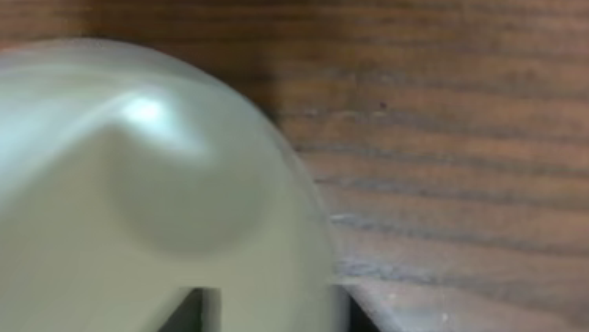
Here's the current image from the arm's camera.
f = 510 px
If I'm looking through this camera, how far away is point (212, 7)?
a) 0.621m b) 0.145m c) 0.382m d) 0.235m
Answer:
b)
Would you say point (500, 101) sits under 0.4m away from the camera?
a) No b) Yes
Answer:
b)
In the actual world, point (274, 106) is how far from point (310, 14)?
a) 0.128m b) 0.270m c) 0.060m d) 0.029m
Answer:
d)
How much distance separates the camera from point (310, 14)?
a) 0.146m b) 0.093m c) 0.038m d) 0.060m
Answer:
a)
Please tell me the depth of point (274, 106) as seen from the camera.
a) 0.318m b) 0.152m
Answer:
b)
